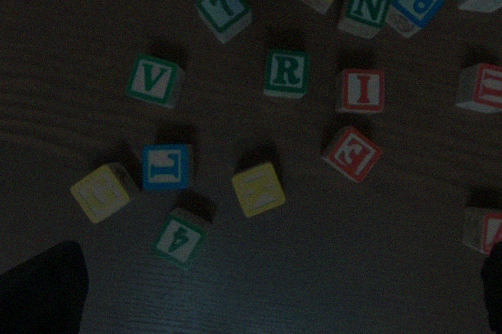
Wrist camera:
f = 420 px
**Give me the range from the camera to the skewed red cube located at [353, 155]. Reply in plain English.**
The depth of the skewed red cube located at [353, 155] is 11.7 in.

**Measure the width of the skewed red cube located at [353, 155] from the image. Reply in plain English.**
The real width of the skewed red cube located at [353, 155] is roughly 1.3 in.

